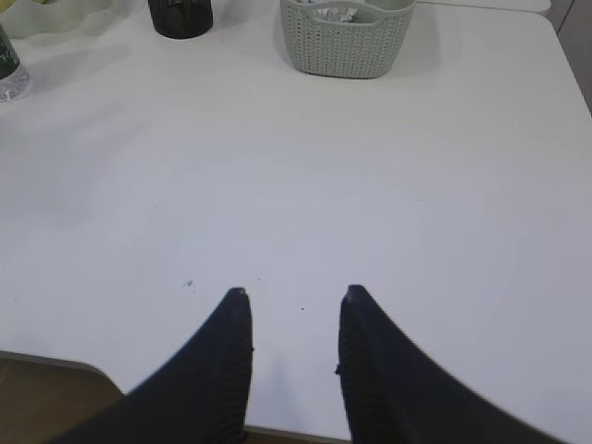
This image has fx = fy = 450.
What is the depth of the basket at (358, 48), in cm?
50.8
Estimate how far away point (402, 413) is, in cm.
6.6
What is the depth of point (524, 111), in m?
0.512
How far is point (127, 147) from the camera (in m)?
0.466
